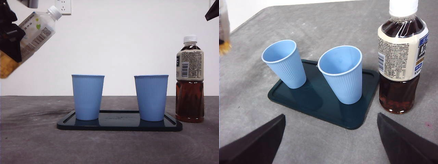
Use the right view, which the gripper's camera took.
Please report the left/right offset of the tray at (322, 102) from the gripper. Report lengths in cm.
Left: 2.1 centimetres
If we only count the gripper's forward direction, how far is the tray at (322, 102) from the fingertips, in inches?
8.1 inches
